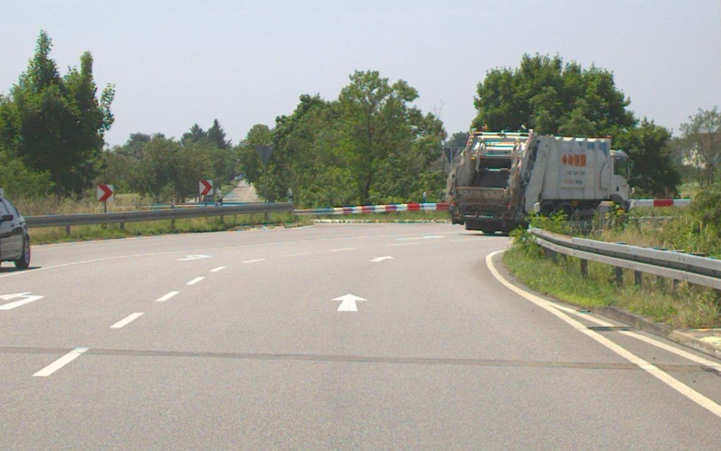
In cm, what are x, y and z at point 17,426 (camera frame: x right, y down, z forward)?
(-210, 122, 1382)

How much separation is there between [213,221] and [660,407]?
58.3 meters

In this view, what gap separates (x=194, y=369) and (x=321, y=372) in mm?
1047

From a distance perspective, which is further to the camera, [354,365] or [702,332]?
[702,332]

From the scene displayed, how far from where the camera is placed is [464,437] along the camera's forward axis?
13378 millimetres

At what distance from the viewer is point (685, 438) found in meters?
13.4

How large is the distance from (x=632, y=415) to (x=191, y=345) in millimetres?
6650

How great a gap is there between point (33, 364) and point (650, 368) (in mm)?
5071

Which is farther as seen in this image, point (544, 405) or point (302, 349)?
point (302, 349)

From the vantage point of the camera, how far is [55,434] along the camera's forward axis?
13.3 m

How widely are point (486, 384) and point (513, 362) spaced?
223 centimetres

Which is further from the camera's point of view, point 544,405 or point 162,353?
point 162,353

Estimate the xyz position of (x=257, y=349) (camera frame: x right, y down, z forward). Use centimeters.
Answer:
(-94, 112, 2047)

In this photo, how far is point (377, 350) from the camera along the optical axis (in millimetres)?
20432

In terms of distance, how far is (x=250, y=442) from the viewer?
42.6 feet

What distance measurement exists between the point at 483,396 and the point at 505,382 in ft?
4.94

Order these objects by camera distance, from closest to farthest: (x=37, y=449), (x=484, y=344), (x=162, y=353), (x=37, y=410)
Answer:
(x=37, y=449)
(x=37, y=410)
(x=162, y=353)
(x=484, y=344)

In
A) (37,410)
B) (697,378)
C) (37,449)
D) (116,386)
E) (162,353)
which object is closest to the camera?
(37,449)

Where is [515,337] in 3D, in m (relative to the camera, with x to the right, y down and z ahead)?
(1.54, 1.10, 22.37)

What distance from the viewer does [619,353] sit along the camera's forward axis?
66.7 feet

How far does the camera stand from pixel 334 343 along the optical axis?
70.5ft

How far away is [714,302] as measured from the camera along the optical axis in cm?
2384

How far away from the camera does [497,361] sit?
1924 centimetres
